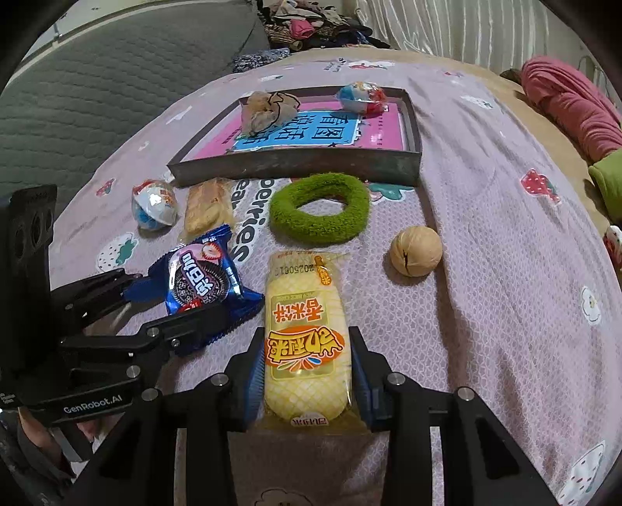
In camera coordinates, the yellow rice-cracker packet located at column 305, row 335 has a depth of 10.1 cm.
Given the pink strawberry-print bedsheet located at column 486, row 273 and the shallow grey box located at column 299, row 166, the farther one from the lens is the shallow grey box.
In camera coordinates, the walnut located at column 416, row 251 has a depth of 12.6 cm.
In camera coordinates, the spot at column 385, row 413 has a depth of 6.5 cm.
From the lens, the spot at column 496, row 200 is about 16.1 cm away.
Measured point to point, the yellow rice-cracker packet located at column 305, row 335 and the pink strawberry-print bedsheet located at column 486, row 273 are 12.4 cm apart.
